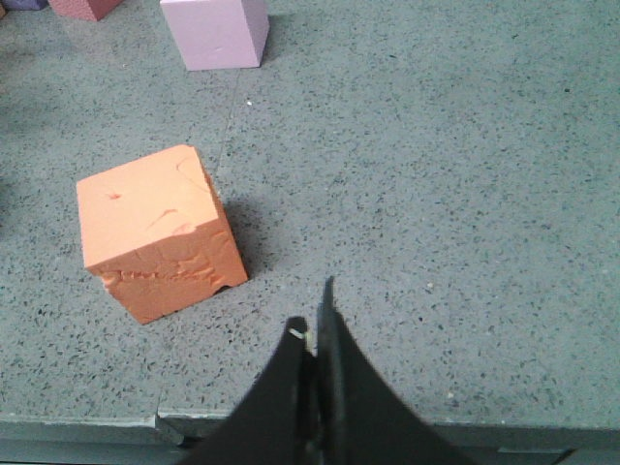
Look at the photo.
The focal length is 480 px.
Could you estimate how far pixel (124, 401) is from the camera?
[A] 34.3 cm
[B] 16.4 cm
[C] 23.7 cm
C
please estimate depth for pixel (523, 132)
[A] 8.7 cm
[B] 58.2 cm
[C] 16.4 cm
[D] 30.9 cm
D
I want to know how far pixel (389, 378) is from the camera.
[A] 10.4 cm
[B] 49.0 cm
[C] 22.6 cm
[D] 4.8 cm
C
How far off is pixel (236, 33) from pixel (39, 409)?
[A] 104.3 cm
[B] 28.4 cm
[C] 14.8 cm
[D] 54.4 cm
B
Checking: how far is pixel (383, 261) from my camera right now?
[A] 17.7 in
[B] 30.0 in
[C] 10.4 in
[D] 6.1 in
C
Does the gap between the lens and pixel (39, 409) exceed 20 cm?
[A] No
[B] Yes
B
